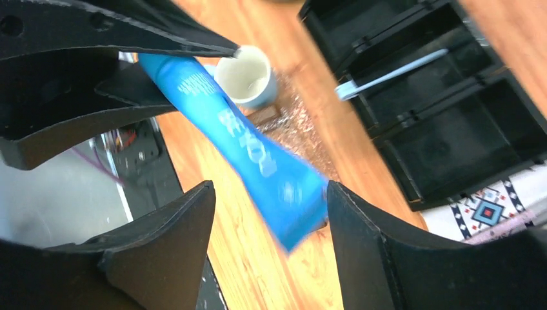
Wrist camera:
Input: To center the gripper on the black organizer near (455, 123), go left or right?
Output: right
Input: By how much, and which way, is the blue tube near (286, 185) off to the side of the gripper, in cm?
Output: 1.4 cm right
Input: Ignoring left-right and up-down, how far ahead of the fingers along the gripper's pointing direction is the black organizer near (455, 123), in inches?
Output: 8.8 in
